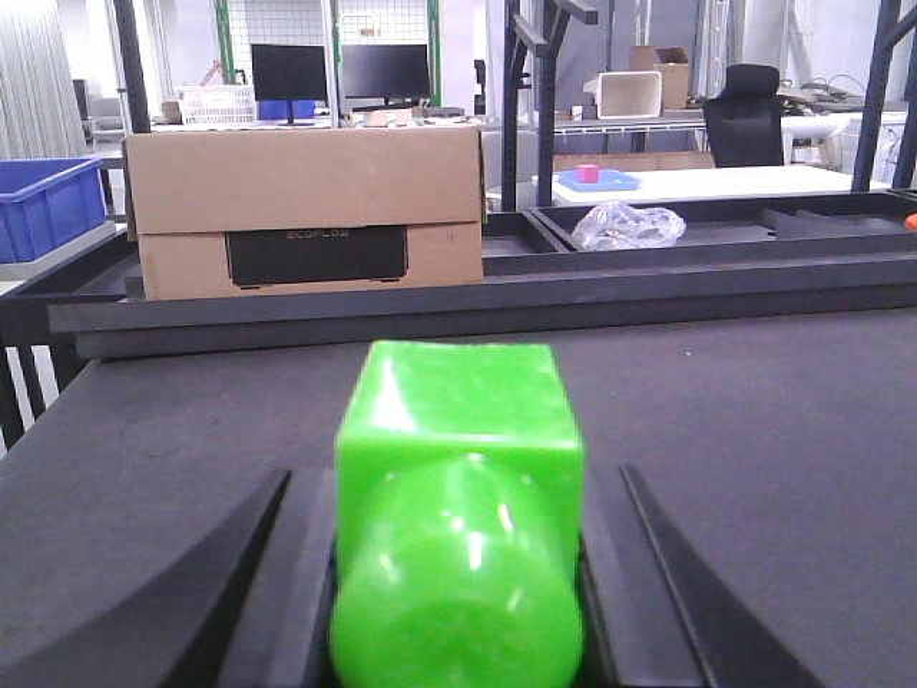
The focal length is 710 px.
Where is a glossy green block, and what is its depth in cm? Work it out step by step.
Position in the image: (460, 445)
Edge pixels: (338, 514), (579, 516)
Span in the image = √((579 - 338)² + (516 - 514)²) = 241 px
Real span ≈ 3.0 cm
Distance = focal length × real span / span in the image = 710 × 3.0 / 241 = 8.8 cm
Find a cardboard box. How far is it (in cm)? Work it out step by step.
Position in the image: (268, 211)
Edge pixels: (136, 217), (481, 201)
Span in the image = √((481 - 136)² + (217 - 201)²) = 345 px
Real span ≈ 44.9 cm
Distance = focal length × real span / span in the image = 710 × 44.9 / 345 = 92.4 cm
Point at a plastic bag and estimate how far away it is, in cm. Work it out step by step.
Position in the image: (612, 225)
Edge pixels: (576, 227), (683, 222)
Span in the image = √((683 - 576)² + (227 - 222)²) = 107 px
Real span ≈ 25.2 cm
Distance = focal length × real span / span in the image = 710 × 25.2 / 107 = 167.2 cm
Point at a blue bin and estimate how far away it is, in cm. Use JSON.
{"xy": [52, 204], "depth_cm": 152.2}
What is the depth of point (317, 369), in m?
0.904
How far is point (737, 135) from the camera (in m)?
2.889
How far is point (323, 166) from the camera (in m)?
0.926
